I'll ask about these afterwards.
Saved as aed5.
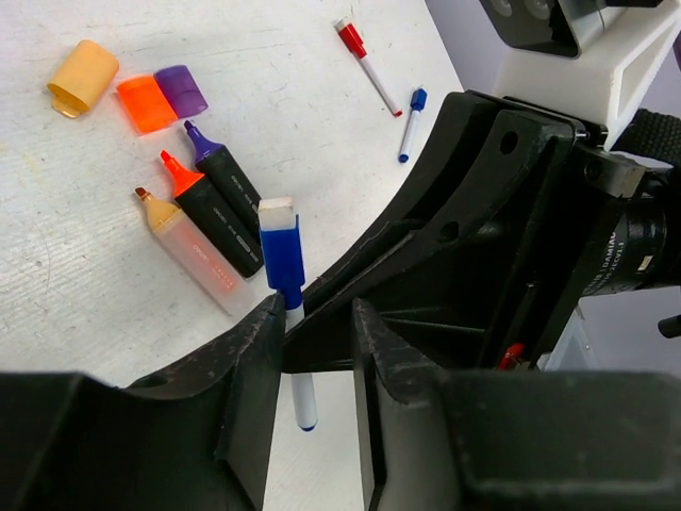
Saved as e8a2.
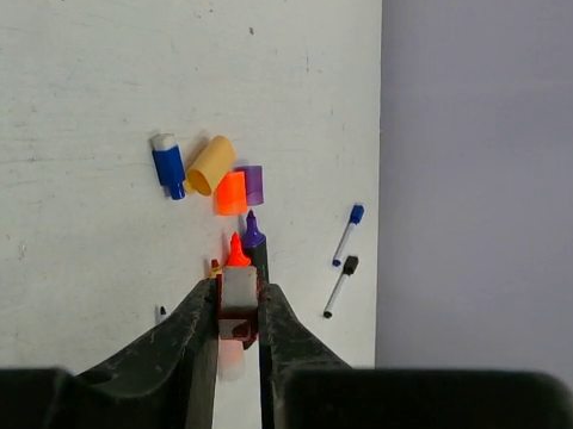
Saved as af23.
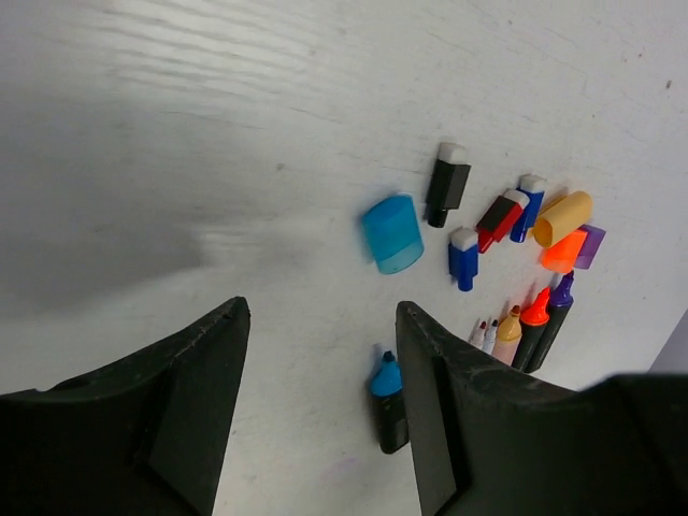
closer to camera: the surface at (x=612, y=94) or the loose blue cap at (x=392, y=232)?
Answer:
Depth-wise, of the surface at (x=612, y=94) and the loose blue cap at (x=392, y=232), the nearer is the loose blue cap at (x=392, y=232).
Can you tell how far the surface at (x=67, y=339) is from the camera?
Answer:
In this image, the depth of the surface at (x=67, y=339) is roughly 149 mm.
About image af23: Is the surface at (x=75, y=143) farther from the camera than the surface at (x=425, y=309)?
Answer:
No.
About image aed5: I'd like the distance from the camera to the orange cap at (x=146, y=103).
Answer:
The picture puts the orange cap at (x=146, y=103) at a depth of 263 mm.
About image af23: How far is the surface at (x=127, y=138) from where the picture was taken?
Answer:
The surface at (x=127, y=138) appears at a camera distance of 131 mm.
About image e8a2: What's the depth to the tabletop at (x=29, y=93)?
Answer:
From the lens, the tabletop at (x=29, y=93) is about 207 mm away.
